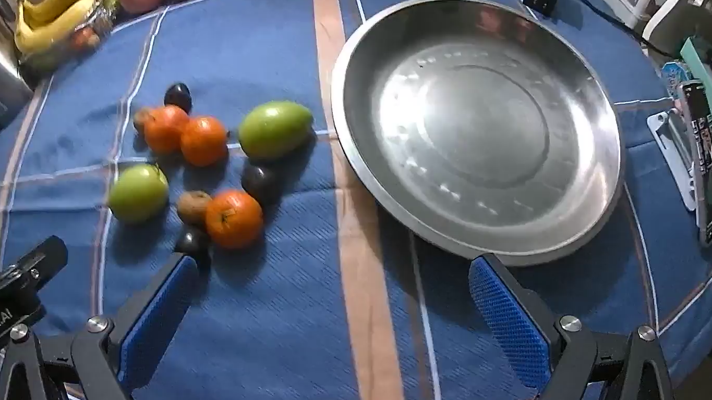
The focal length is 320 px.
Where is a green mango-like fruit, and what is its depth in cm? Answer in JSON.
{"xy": [274, 128], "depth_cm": 20.8}
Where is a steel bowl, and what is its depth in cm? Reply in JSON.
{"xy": [473, 122], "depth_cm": 23.2}
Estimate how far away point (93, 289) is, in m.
0.19
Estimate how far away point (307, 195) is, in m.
0.22
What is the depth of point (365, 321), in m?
0.17
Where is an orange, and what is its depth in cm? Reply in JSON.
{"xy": [233, 213], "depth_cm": 18.7}
